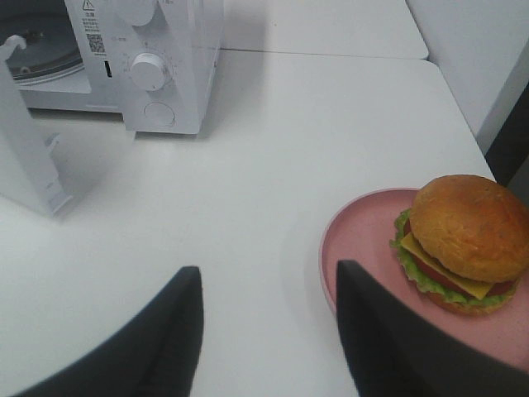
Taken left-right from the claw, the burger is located 16.4cm to the right.
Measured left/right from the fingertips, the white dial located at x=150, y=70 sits 11.3cm to the left.
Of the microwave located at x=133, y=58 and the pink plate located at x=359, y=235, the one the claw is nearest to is the pink plate.
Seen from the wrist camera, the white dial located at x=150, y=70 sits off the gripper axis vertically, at 2.7cm up.
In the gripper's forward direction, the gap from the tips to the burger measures 19.6cm.
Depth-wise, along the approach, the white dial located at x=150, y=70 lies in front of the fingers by 35.0cm.
